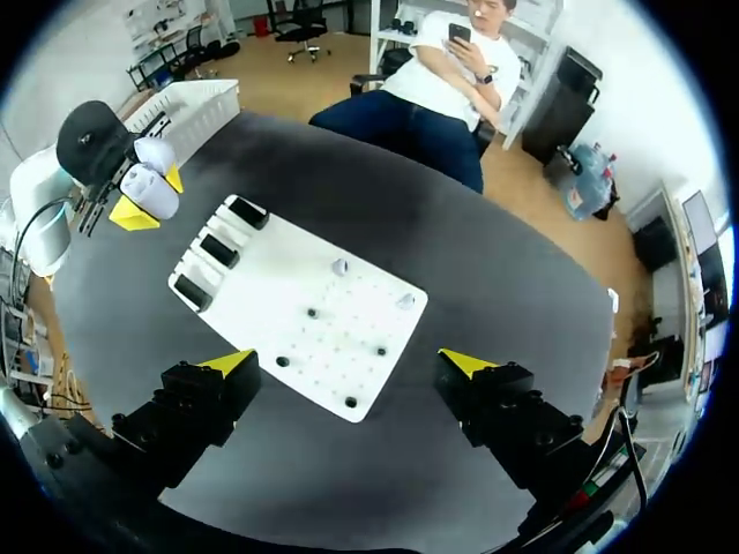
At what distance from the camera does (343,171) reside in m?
0.334

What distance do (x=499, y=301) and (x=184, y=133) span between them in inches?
22.30

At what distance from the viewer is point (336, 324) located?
9.90 inches

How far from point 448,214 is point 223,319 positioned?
1.033 feet

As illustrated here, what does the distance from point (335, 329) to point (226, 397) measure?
18.5 cm

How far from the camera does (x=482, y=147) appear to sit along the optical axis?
706 mm

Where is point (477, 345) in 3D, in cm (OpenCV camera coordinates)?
(14.0, 8.9, 24.9)

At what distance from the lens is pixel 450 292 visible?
27.1 centimetres

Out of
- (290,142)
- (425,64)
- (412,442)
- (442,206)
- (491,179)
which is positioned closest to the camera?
(412,442)

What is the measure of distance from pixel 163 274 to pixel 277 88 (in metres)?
2.270

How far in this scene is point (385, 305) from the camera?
259 mm

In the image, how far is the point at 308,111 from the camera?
1561mm

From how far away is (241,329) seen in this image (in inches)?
9.72

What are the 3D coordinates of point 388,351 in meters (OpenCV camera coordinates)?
(0.034, 0.086, 0.242)

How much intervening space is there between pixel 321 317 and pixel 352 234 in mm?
107

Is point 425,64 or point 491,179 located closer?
point 425,64

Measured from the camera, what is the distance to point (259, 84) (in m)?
1.779

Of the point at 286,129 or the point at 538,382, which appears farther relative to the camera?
the point at 286,129

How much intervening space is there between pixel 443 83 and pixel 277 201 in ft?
2.827

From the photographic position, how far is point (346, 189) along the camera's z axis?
0.321 metres

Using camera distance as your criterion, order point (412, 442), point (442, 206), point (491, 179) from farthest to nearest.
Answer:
1. point (491, 179)
2. point (442, 206)
3. point (412, 442)

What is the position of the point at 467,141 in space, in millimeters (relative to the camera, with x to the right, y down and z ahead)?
(374, -430, 682)

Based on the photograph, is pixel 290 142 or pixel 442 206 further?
pixel 290 142
